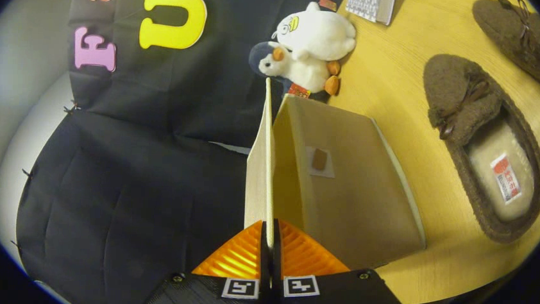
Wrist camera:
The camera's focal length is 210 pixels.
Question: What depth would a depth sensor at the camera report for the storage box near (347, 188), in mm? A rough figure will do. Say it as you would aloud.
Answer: Two hundred eight millimetres.

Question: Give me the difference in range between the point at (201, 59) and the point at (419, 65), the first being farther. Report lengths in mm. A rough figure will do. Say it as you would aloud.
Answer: Five hundred thirty-seven millimetres.

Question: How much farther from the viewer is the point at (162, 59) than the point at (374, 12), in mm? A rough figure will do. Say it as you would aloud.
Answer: Four hundred eighty-four millimetres.

